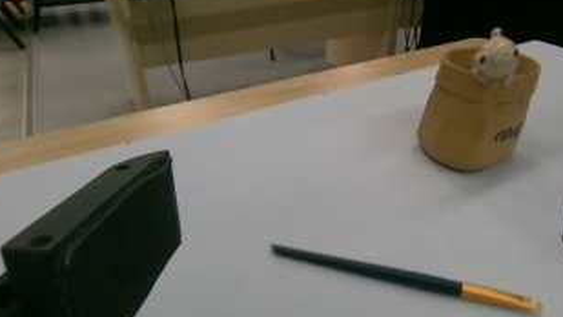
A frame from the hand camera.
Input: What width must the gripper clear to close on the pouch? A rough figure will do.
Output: About 7 centimeters, judging by the image.
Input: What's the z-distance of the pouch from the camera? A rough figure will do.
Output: Close to 28 centimeters.
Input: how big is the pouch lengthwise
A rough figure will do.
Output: Roughly 10 centimeters.
